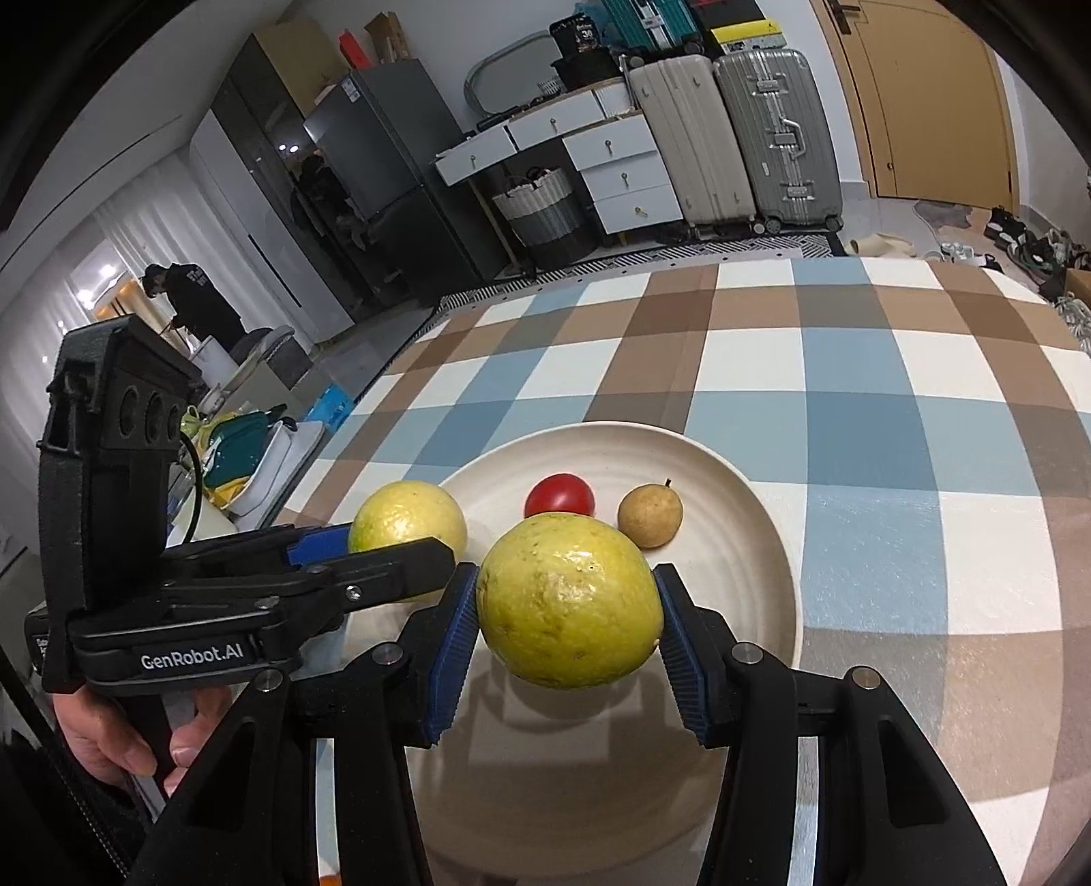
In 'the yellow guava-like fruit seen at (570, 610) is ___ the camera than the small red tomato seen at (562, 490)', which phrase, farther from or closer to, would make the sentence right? closer to
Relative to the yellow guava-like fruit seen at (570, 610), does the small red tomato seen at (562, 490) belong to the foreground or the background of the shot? the background
